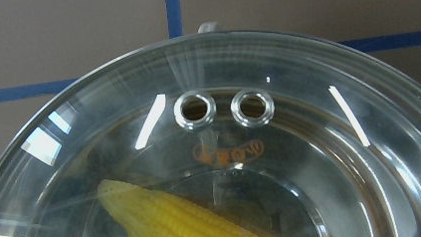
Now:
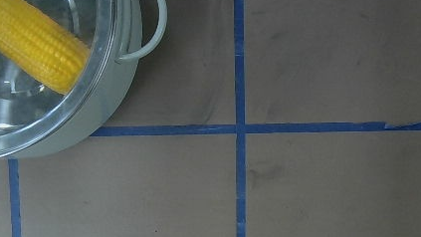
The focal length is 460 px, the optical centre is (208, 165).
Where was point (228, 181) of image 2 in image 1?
out of view
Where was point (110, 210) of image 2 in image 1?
out of view
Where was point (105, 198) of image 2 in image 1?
out of view
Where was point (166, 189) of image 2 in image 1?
out of view
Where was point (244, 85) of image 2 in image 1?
out of view
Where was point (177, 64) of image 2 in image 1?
out of view
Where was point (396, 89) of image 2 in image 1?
out of view
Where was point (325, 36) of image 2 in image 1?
out of view
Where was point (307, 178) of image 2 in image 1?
out of view
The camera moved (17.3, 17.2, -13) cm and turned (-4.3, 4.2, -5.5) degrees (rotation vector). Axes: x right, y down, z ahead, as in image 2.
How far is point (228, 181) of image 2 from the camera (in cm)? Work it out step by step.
In image 1: out of view, so can't triangulate
Depth ≈ 49.0 cm
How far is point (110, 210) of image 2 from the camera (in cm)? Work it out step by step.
In image 1: out of view, so can't triangulate
Depth ≈ 49.4 cm
